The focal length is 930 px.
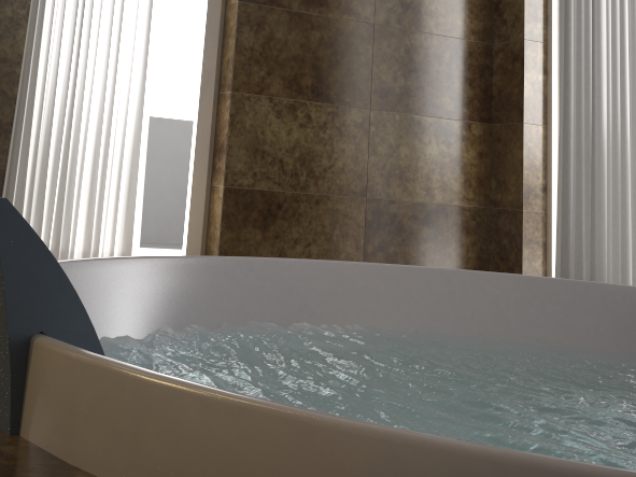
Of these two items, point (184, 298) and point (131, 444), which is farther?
point (184, 298)

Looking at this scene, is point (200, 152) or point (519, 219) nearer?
point (200, 152)

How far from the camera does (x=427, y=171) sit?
13.3ft

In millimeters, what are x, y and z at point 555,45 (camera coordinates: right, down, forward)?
(1037, -820, 4060)

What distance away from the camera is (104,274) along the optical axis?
178 centimetres

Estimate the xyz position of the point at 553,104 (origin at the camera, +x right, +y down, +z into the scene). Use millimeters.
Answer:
(1008, -564, 4066)

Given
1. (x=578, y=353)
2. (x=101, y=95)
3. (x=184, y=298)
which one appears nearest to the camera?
(x=184, y=298)

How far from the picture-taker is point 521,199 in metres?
4.05

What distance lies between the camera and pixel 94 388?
0.83m

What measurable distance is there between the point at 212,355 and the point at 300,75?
7.27ft

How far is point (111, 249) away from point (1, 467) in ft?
8.41

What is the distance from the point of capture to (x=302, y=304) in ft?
7.08

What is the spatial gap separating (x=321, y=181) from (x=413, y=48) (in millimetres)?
721

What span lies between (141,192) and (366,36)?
3.81 ft

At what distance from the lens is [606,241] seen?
11.9 feet

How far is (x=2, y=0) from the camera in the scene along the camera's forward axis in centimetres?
309

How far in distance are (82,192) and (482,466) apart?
9.25 ft

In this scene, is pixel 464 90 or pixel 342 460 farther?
pixel 464 90

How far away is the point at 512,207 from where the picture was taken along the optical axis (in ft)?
13.4

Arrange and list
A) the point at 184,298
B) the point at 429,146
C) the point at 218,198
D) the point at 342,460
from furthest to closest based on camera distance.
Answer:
1. the point at 429,146
2. the point at 218,198
3. the point at 184,298
4. the point at 342,460

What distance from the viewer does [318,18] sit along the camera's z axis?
12.2 feet

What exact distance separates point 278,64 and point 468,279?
63.2 inches

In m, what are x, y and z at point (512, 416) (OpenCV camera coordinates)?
(0.26, 0.23, 1.42)
